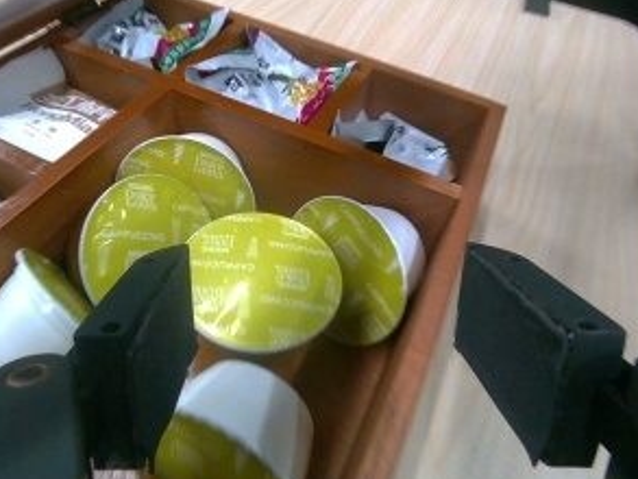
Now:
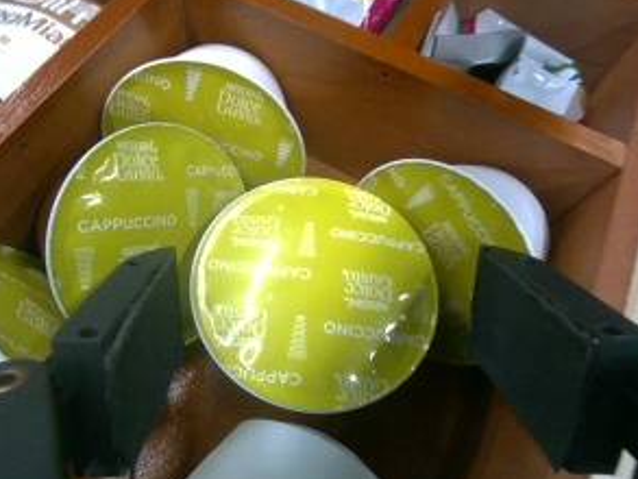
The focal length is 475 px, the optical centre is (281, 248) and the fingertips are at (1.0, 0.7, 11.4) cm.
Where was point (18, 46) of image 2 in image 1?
[61, 134]
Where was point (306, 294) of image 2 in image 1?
[251, 279]
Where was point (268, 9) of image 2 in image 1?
[229, 109]
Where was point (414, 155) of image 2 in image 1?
[325, 194]
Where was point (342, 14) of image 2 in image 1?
[283, 114]
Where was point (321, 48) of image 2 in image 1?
[264, 133]
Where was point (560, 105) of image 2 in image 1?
[433, 170]
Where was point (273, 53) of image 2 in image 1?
[233, 137]
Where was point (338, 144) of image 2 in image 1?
[277, 195]
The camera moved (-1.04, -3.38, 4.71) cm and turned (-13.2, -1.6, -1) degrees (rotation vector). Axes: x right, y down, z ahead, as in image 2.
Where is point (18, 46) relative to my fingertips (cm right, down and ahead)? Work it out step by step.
Match in image 1: (61, 134)
Lens distortion: small
Without the rotation = (61, 134) rotated by (13.2, 1.6, 1) degrees = (62, 7)
Shift in x = 62 - 18 = 44 px
Pixels from centre = 62 - 281 = -219 px
Depth = (focal length * move right - pixels from centre * move ahead) / shift = (475 * (-1.04) - (-219) * 4.71) / 44 = (-494 - (-1031.49)) / 44 = 537.49 / 44 = 12.2 cm
Right of the camera = (x - centre x) * depth / focal length = (18 - 281) * 12.2 / 475 = -6.8 cm
Down from the camera = (y - centre y) * depth / focal length = (46 - 248) * 12.2 / 475 = -5.2 cm
Offset = (right, down, depth) - fingertips = (-6.8, -5.2, 12.2) - (1.0, 0.7, 11.4) = (-7.8, -5.9, 0.8) cm
Between the fingers? no
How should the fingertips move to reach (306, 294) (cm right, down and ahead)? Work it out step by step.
Match in image 1: (251, 279)
Lens distortion: small
Without the rotation = (251, 279) rotated by (13.2, 1.6, 1) degrees = (265, 168)
Shift in y = 168 - 294 = -126 px
Pixels from centre = 168 - 248 = -80 px
Depth = (focal length * move down - pixels from centre * move ahead) / shift = (475 * (-3.38) - (-80) * 4.71) / (-126) = (-1605.5 - (-376.8)) / (-126) = -1228.7 / (-126) = 9.8 cm
Right of the camera = (x - centre x) * depth / focal length = (306 - 281) * 9.8 / 475 = 0.5 cm
Down from the camera = (y - centre y) * depth / focal length = (294 - 248) * 9.8 / 475 = 0.9 cm
Offset = (right, down, depth) - fingertips = (0.5, 0.9, 9.8) - (1.0, 0.7, 11.4) = (-0.5, 0.2, -1.6) cm
Between the fingers? yes
